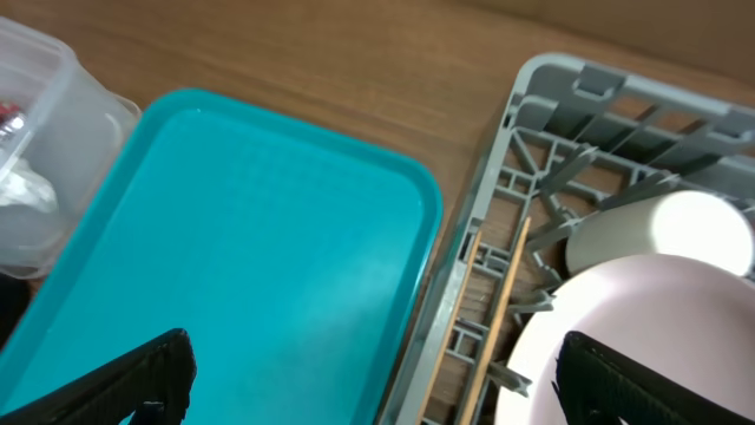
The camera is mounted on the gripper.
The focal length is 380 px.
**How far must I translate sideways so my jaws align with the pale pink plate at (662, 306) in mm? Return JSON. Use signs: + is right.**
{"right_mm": 173}

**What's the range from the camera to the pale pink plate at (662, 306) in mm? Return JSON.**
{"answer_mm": 228}

